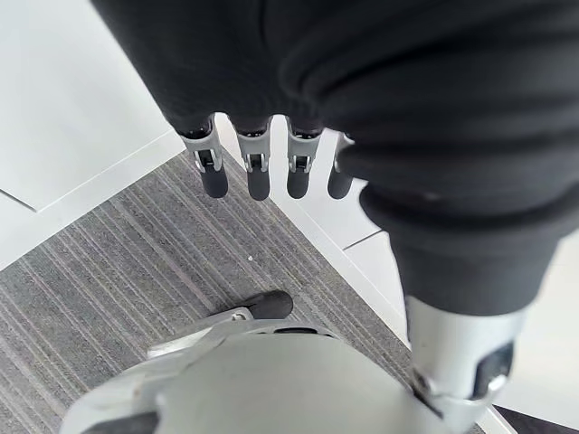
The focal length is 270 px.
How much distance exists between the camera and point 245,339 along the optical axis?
2.63 inches

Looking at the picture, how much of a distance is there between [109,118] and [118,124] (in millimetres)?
21

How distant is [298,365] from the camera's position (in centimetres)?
5.7

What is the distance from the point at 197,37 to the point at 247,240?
0.585 meters

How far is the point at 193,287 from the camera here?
0.589 meters

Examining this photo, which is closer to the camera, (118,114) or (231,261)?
(118,114)

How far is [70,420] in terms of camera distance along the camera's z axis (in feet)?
0.278

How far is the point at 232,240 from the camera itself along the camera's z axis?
2.056 ft

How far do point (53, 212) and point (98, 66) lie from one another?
332 millimetres

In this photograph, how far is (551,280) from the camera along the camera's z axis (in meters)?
0.234

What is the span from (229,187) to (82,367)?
45.9 cm

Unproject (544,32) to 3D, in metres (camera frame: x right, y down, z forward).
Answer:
(0.038, -0.029, 0.041)

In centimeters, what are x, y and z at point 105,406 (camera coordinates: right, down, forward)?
(-4.0, 3.8, 5.6)

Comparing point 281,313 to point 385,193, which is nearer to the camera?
point 385,193

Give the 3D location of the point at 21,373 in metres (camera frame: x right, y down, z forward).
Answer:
(-0.509, 0.279, 0.489)

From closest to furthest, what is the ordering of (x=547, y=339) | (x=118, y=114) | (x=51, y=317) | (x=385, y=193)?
(x=385, y=193), (x=547, y=339), (x=118, y=114), (x=51, y=317)

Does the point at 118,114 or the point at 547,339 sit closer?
the point at 547,339

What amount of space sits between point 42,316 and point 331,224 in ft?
1.916

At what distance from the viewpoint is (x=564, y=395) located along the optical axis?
32.8 cm

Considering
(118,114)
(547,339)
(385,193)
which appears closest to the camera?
(385,193)

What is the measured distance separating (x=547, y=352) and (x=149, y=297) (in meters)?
0.646

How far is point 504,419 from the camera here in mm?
521

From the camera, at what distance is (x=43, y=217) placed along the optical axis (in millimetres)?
492
